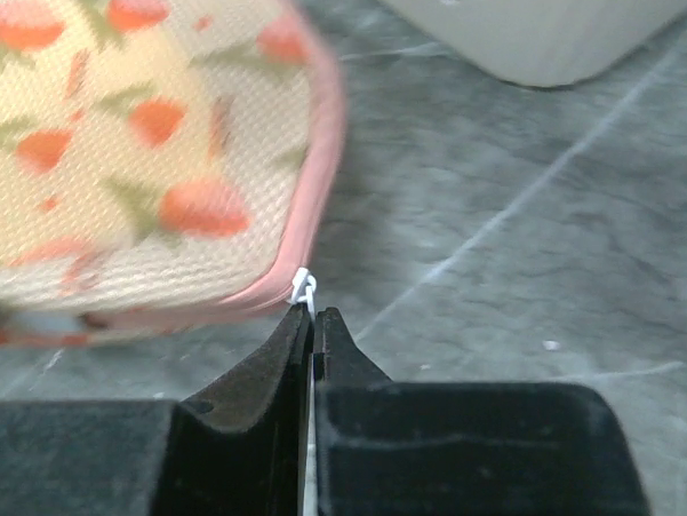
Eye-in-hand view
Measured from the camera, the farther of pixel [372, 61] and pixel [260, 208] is pixel [372, 61].
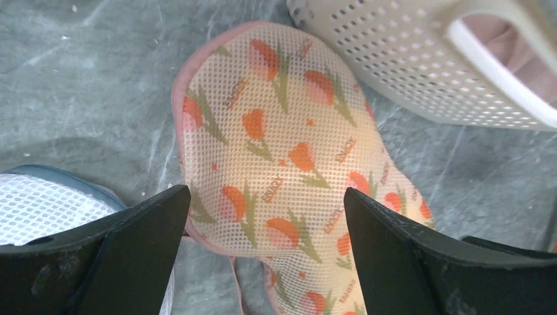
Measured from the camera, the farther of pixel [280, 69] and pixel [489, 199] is pixel [489, 199].
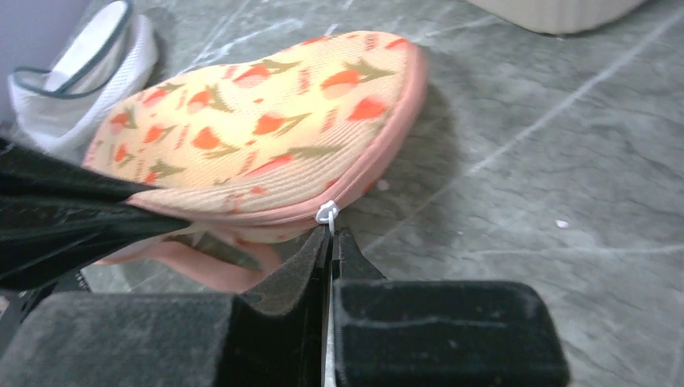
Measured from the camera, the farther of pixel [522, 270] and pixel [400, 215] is pixel [400, 215].
